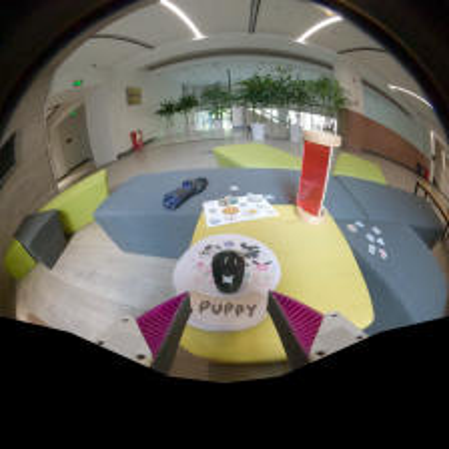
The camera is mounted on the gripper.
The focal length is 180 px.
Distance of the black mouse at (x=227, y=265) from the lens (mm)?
312
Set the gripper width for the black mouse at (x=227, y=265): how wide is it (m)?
0.055
